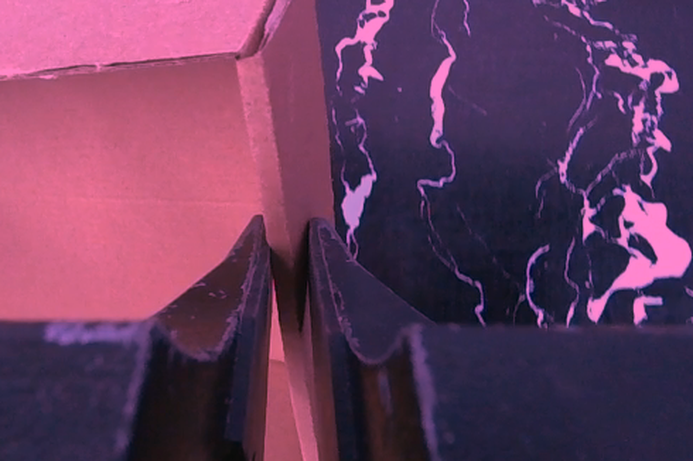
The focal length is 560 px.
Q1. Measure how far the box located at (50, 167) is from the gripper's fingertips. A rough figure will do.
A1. 0.11 metres

